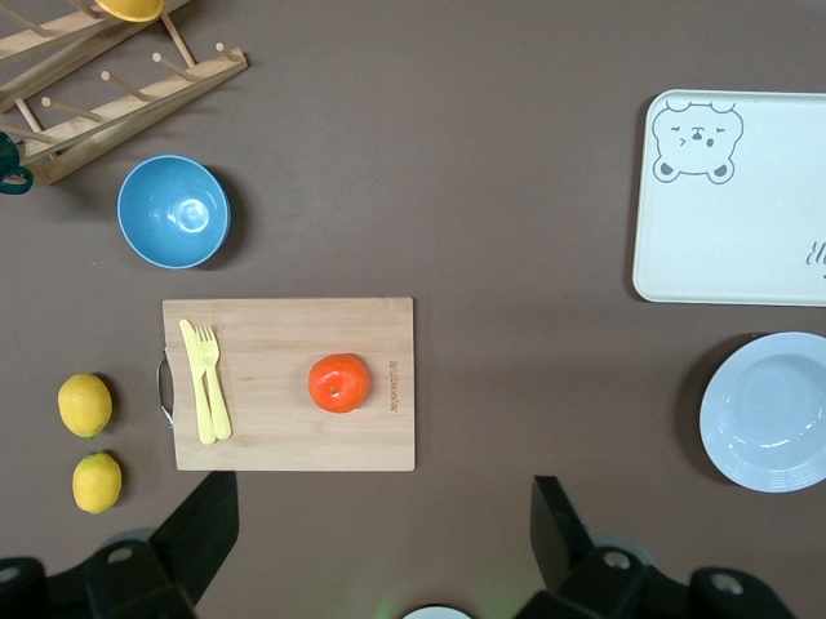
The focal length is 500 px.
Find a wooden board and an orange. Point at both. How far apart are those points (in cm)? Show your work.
Wooden board: pixel (274, 338), depth ≈ 66.3 cm
Orange: pixel (340, 377), depth ≈ 61.3 cm
Gap across the image ≈ 10.5 cm
Depth gap = 66.3 - 61.3 = 5.0 cm
Distance = √(gap across the image² + depth gap²) = √(10.5² + 5.0²) = 11.6 cm
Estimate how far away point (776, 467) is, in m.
0.68
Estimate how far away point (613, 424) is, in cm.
69.0
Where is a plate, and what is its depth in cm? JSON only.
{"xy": [764, 400], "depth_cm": 67.5}
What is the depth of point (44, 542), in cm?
72.0
